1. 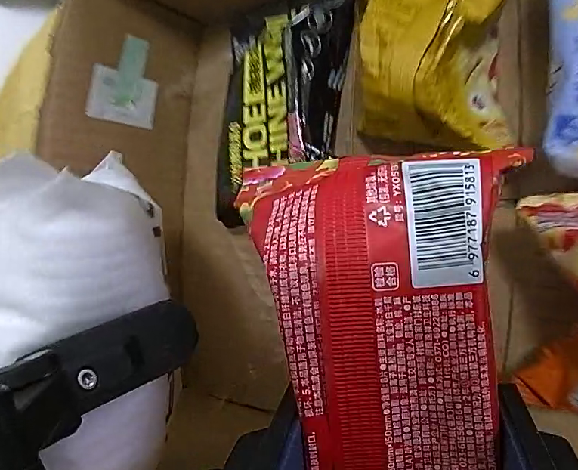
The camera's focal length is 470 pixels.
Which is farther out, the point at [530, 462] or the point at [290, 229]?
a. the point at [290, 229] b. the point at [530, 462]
a. the point at [290, 229]
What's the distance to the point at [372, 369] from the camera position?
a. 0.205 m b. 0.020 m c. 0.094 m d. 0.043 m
c. 0.094 m
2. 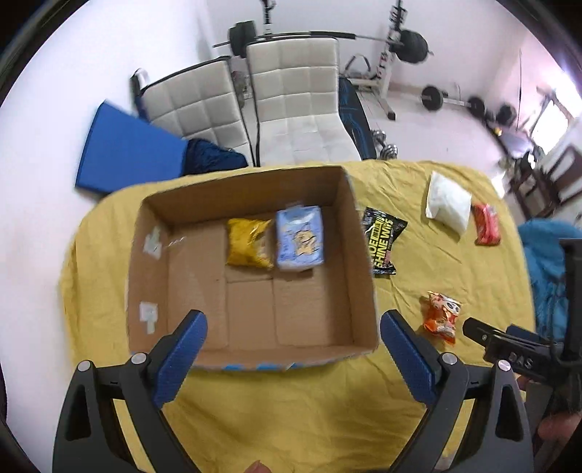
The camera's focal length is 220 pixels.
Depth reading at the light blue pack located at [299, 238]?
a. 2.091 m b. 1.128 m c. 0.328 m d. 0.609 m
c. 0.328 m
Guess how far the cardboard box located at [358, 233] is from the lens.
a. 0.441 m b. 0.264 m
b. 0.264 m
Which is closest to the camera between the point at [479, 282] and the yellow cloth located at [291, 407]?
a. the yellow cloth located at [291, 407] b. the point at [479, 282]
a. the yellow cloth located at [291, 407]
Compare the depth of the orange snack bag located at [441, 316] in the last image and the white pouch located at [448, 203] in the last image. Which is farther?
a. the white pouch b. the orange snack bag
a. the white pouch
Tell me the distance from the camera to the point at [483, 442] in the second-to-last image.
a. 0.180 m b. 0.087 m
b. 0.087 m
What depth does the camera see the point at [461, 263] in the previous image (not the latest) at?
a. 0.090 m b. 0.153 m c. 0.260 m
a. 0.090 m
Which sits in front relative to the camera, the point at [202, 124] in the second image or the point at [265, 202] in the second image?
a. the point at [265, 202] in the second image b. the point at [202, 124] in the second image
a. the point at [265, 202] in the second image
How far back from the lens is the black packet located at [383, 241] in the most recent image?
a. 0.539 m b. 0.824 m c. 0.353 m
c. 0.353 m
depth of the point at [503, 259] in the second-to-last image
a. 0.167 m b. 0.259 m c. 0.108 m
a. 0.167 m
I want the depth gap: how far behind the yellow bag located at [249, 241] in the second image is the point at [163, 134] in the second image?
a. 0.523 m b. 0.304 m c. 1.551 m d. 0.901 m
b. 0.304 m
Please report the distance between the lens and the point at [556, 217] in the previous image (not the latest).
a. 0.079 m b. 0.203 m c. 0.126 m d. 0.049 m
c. 0.126 m
